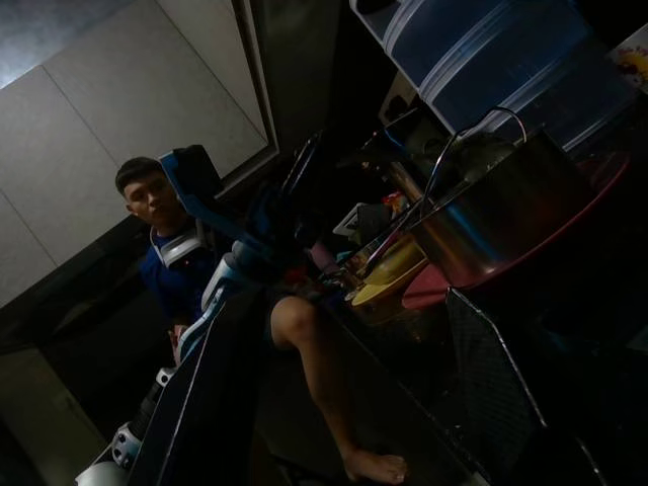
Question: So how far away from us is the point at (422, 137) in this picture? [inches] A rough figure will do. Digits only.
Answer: 37

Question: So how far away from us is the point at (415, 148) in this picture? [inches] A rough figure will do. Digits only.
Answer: 37

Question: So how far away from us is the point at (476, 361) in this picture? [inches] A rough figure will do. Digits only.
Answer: 3

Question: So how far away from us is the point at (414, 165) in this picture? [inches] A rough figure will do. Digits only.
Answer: 38

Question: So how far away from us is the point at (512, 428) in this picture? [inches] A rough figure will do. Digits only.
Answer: 3

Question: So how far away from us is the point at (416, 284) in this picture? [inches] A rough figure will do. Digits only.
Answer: 17

